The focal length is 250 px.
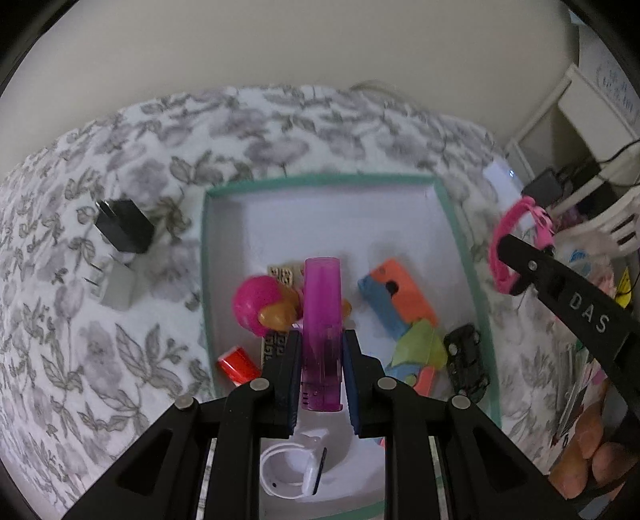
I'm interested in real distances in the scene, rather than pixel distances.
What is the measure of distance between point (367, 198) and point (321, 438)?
225 mm

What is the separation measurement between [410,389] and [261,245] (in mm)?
169

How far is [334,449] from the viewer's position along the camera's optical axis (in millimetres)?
165

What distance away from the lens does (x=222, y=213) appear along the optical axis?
209 millimetres

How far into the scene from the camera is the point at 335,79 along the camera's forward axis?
0.31 meters

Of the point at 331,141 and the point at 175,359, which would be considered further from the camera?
the point at 331,141

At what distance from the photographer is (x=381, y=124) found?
0.28m

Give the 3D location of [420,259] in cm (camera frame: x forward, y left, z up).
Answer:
(22.7, -9.9, 1.6)

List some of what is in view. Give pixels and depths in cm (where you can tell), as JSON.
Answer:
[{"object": "floral bedcover", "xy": [119, 360], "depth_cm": 16.0}, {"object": "translucent purple tube", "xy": [322, 303], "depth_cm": 12.4}, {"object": "teal-rimmed box", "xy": [206, 256], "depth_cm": 17.9}, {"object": "pink ball toy", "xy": [256, 303], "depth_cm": 14.2}, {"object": "white cord", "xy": [288, 468]}, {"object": "grey plug", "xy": [116, 286], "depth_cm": 15.5}]

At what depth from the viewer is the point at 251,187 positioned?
20.0 cm

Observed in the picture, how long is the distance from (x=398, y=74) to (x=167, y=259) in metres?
0.43

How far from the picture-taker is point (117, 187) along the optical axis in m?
0.21

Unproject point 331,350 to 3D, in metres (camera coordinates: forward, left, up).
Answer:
(0.119, -0.006, -0.038)

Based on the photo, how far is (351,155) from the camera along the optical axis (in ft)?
0.84

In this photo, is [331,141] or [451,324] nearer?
[451,324]

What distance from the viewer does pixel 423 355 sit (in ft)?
0.55

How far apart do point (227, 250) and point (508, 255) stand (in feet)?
0.70

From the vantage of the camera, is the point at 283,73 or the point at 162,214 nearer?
the point at 162,214
